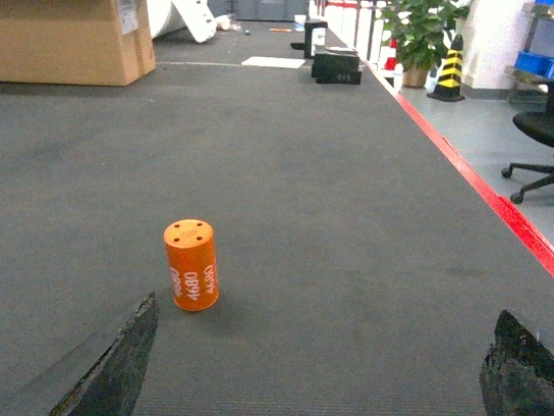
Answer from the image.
> I'd like the distance from the camera to pixel column 48, row 294.
~41.8 centimeters
> Judging from the image, how far is pixel column 156, row 299 from the dark grey carpet located at column 347, row 220?
~27.6 centimeters
> In this image, which is closer: the dark grey carpet located at column 347, row 220 or pixel column 310, row 350?
pixel column 310, row 350
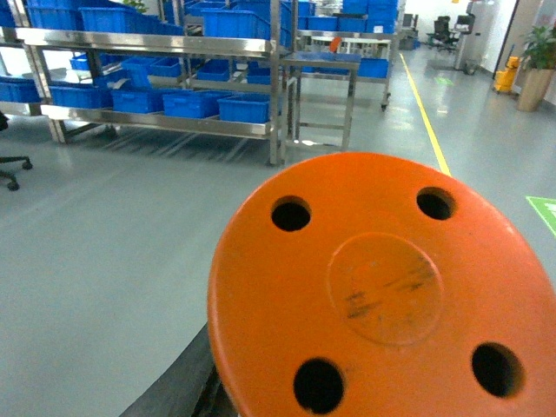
> I'd like the distance from the camera to the orange cap located at column 382, row 291.
~7.1 centimeters
> Judging from the image, how far is pixel column 356, row 251 from the orange cap located at column 382, row 291?
~1.0 centimeters
> In this image, which is closer: pixel column 479, row 341 or pixel column 213, row 38?
pixel column 479, row 341
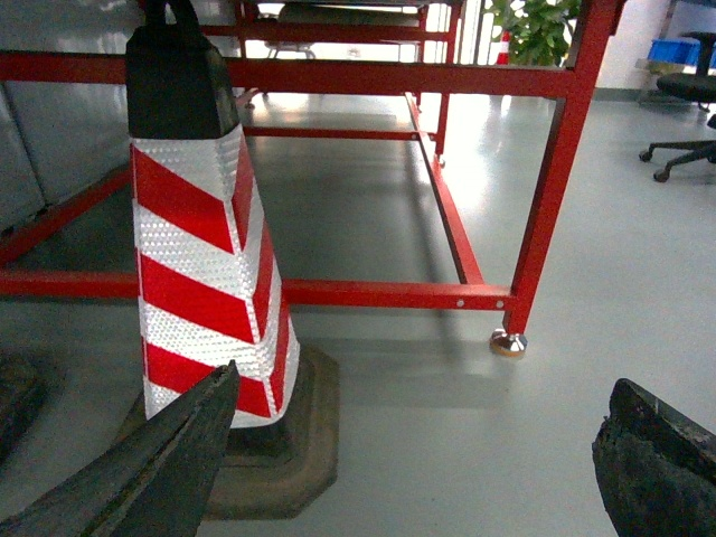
> I'd like the distance from the camera to pixel column 9, row 357.
~83.8 centimeters
> Judging from the image, how far is pixel column 173, row 413 from pixel column 430, row 224?
~150.3 centimeters
> In this image, which is closer: pixel column 430, row 224 or pixel column 672, row 506?
pixel column 672, row 506
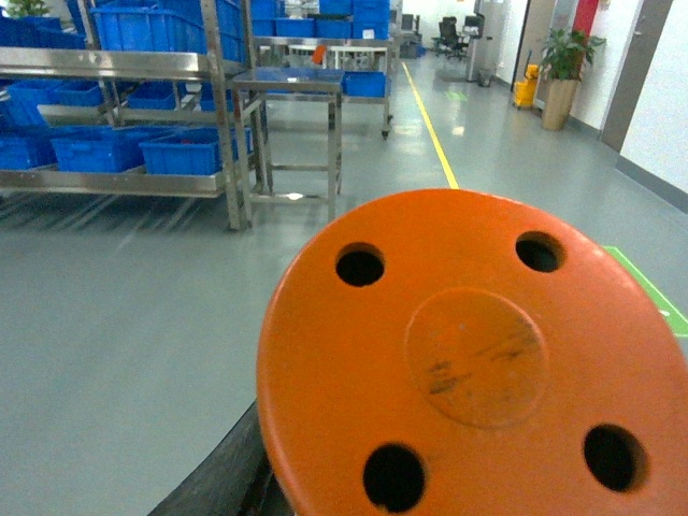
> I'd like the distance from the camera to the round orange cap located at column 473, row 354.
~7.3 centimeters
> Judging from the image, how far is pixel column 416, row 356 from pixel column 329, row 347?
~1.5 centimeters
